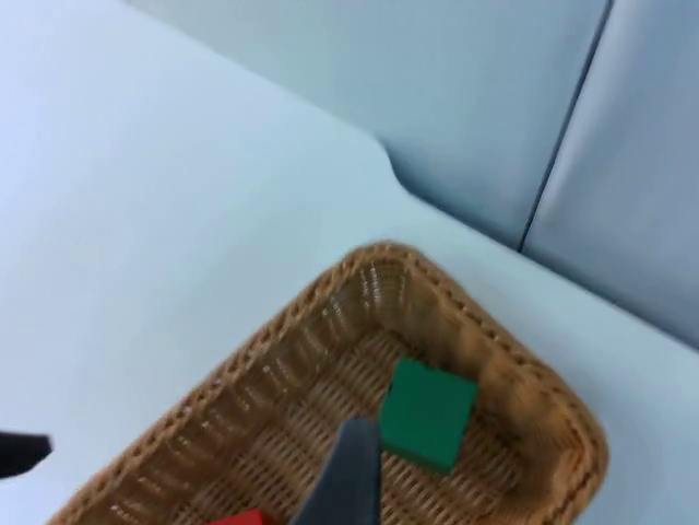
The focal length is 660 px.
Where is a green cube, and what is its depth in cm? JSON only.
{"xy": [428, 413], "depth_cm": 37.7}
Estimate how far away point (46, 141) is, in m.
0.55
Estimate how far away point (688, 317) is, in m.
0.47
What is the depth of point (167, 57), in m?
0.57
